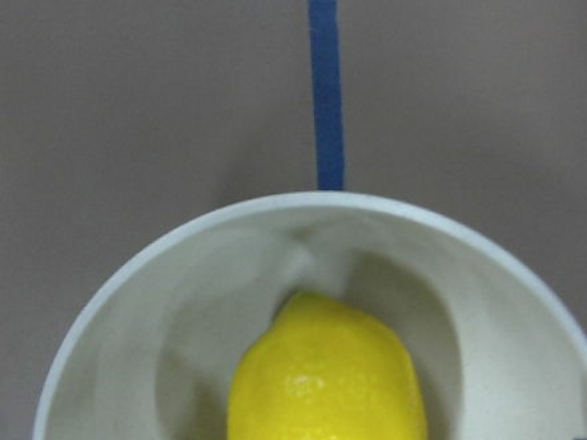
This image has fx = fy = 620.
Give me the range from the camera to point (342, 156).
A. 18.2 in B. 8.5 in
B

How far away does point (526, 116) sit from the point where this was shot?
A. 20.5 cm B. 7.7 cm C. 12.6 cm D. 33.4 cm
A

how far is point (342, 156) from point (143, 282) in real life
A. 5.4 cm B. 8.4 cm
B

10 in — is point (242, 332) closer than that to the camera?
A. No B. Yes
B

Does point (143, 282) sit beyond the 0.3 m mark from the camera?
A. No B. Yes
A

